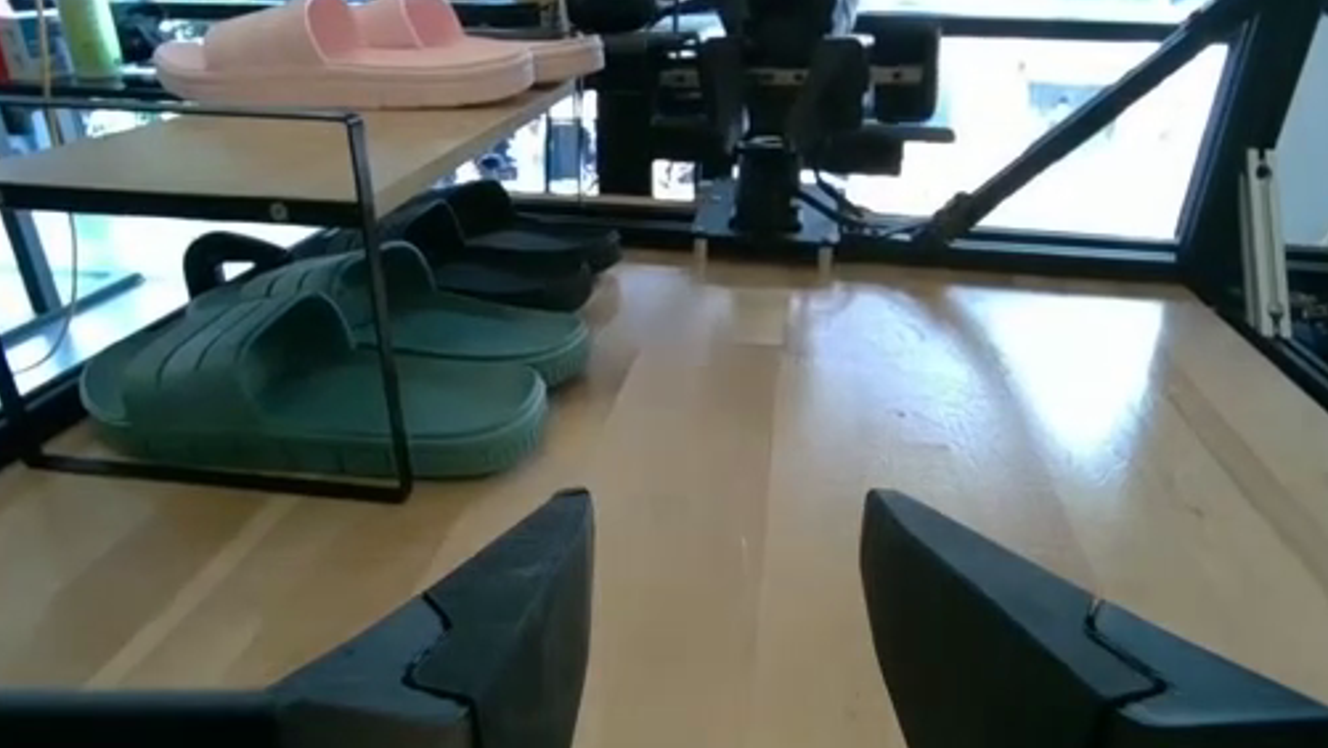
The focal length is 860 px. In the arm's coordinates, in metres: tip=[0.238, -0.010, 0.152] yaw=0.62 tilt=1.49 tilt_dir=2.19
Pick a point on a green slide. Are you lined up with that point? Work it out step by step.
Green slide: at (239, 388)
Going straight down, the gripper lands: below the image
Error right in the image ≈ -0.205 m
Error up in the image ≈ 0.281 m
Image right, in the arm's axes = (cos(yaw), sin(yaw)) = (cos(0.62), sin(0.62)) = (0.814, 0.581)
Image up, in the arm's axes = (-sin(yaw), cos(yaw)) = (-0.581, 0.814)
Move = error right × image right + error up × image up = -0.205 × (0.814, 0.581) + 0.281 × (-0.581, 0.814) = (-0.330, 0.110) m
Goal = tip + move = (0.238, -0.010) + (-0.330, 0.110) = (-0.092, 0.100) m
Distance to move = √((-0.330)² + 0.110²) = 0.348 m
Lined up (within 0.02 m)? 0.348 ≥ 0.02, so no
